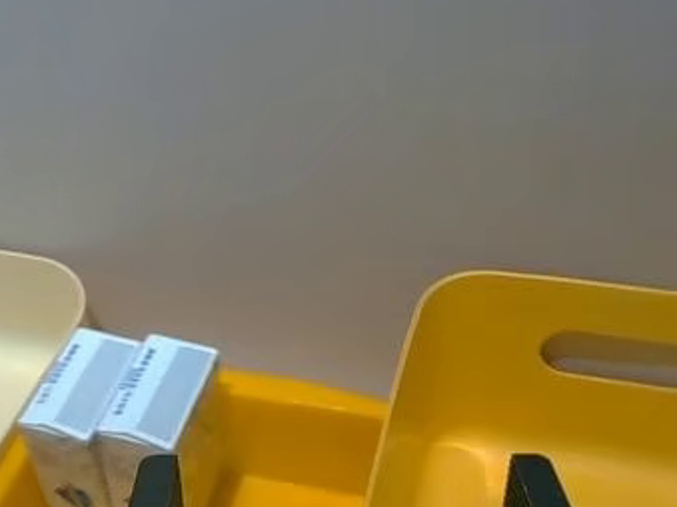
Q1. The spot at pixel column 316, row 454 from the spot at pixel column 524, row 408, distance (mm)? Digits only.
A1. 113

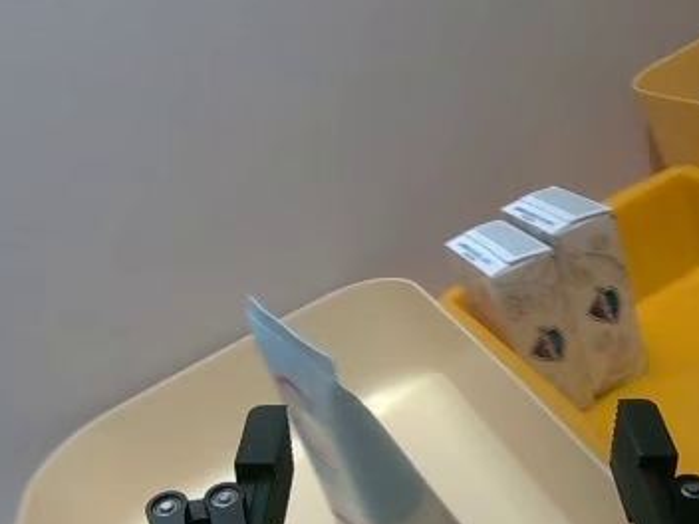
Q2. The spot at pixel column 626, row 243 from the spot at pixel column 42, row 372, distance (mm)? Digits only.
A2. 354

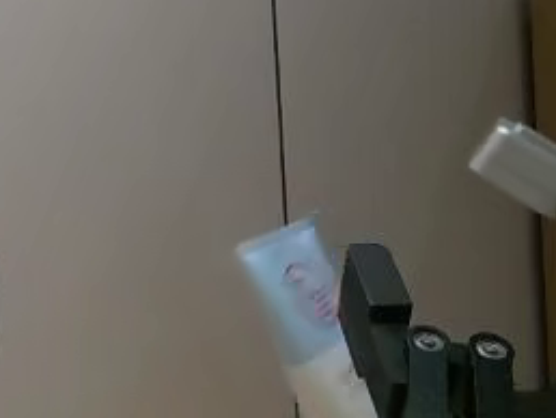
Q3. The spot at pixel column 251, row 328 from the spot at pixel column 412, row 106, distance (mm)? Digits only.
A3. 283

